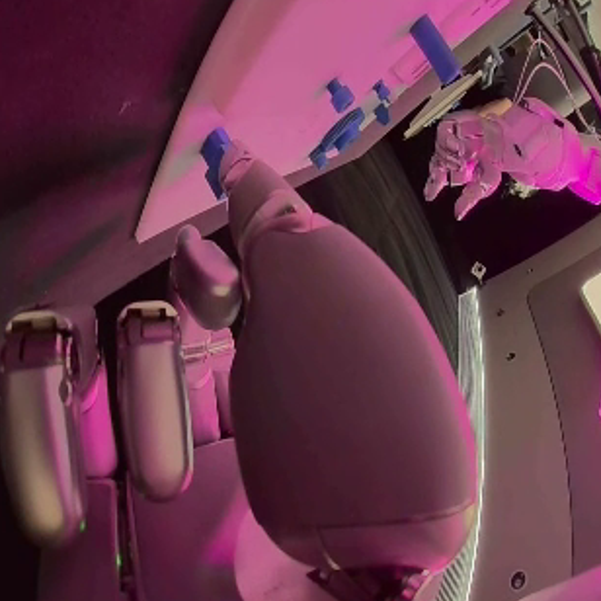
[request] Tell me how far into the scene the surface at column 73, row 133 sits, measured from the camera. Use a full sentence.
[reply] Along the camera's viewing axis, the surface at column 73, row 133 is 5.9 cm out.
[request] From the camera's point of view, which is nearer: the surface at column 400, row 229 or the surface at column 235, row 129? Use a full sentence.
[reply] Comparing how far the surface at column 400, row 229 and the surface at column 235, row 129 are from the camera, the nearer is the surface at column 235, row 129.
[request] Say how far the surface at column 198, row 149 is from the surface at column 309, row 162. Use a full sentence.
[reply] Measured point to point, the surface at column 198, row 149 and the surface at column 309, row 162 are 24.9 cm apart.
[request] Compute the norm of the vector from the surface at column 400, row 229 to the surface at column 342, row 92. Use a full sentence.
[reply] The straight-line distance between the surface at column 400, row 229 and the surface at column 342, row 92 is 186.5 cm.
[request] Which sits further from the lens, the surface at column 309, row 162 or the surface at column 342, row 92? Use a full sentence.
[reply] Between the surface at column 342, row 92 and the surface at column 309, row 162, the more distant from the lens is the surface at column 309, row 162.
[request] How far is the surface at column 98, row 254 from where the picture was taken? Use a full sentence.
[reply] As far as I can tell, the surface at column 98, row 254 is 13.9 cm from the camera.
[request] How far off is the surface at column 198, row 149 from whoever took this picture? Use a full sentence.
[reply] The surface at column 198, row 149 appears at a camera distance of 12.3 cm.
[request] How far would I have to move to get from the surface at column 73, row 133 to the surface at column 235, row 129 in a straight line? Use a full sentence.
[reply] The direct distance between the surface at column 73, row 133 and the surface at column 235, row 129 works out to 8.9 cm.
